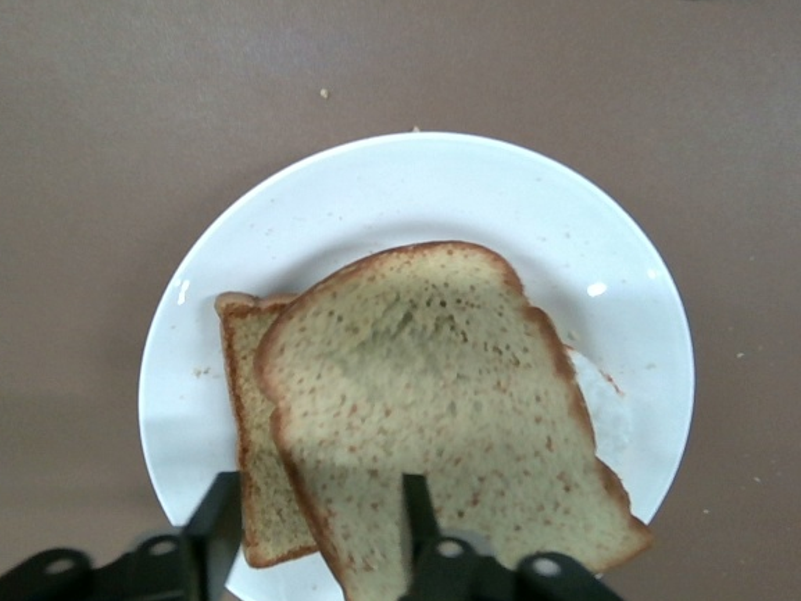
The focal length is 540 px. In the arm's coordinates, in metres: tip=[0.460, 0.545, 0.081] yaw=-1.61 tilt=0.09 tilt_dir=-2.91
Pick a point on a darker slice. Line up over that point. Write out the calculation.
Darker slice: pixel (260, 446)
Where the gripper would land: (326, 465)
Error right in the image: about -0.025 m
Error up in the image: about 0.001 m
Image right, in the arm's axes = (cos(yaw), sin(yaw)) = (cos(-1.61), sin(-1.61)) = (-0.039, -0.999)
Image up, in the arm's axes = (-sin(yaw), cos(yaw)) = (0.999, -0.039)
Move = error right * image right + error up * image up = -0.025 * (-0.039, -0.999) + 0.001 * (0.999, -0.039) = (0.002, 0.025) m
New position = tip + move = (0.460, 0.545) + (0.002, 0.025) = (0.462, 0.570) m
Distance to move = sqrt(0.002^2 + 0.025^2) = 0.025 m
Lined up before the move (within 0.02 m)? 0.025 >= 0.02, so no
